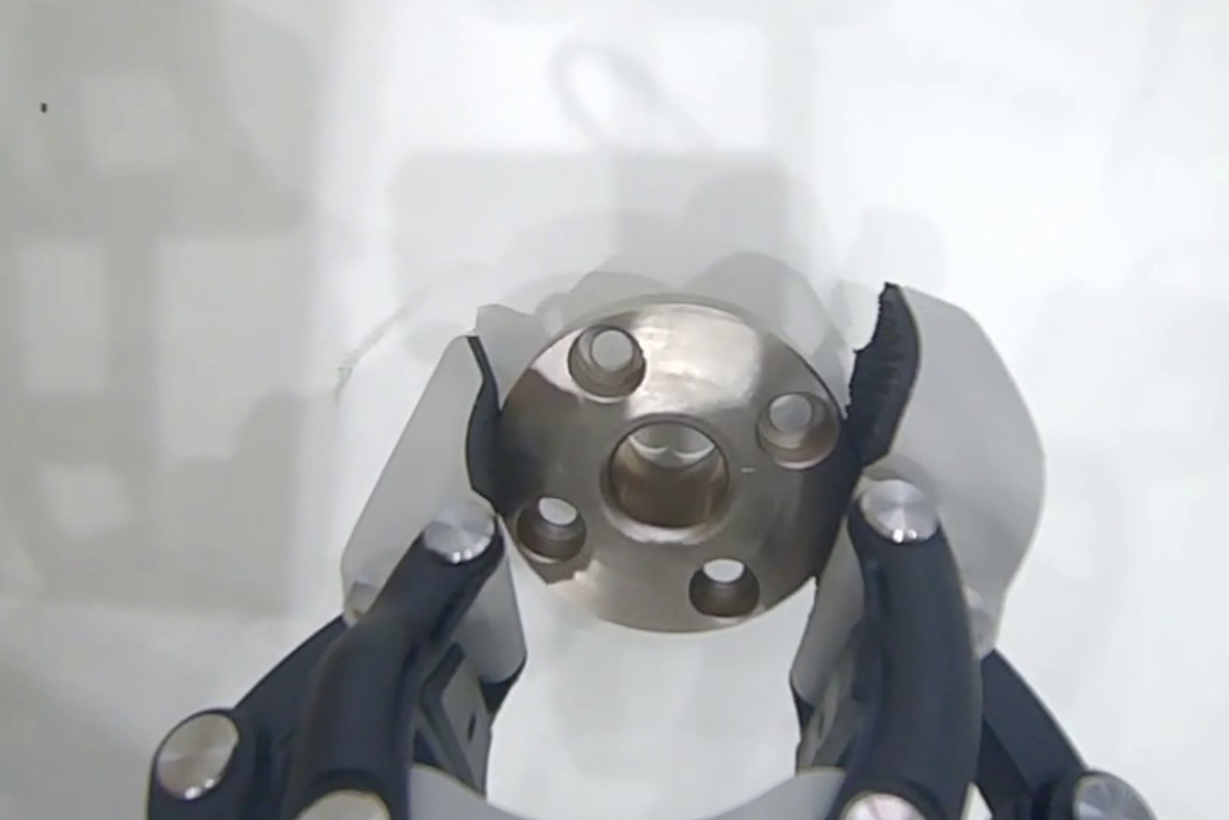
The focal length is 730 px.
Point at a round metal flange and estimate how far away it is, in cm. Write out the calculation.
Location: (673, 474)
Opposite edges: (503, 474), (839, 455)
Size in pixels = √((839 - 503)² + (474 - 455)²) = 337 px
Actual size ≈ 4.5 cm
Distance = focal length · actual size / size in pixels = 730 · 4.5 / 337 = 9.7 cm
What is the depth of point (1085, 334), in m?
0.133
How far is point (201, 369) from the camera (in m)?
0.135
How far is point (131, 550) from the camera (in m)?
0.145
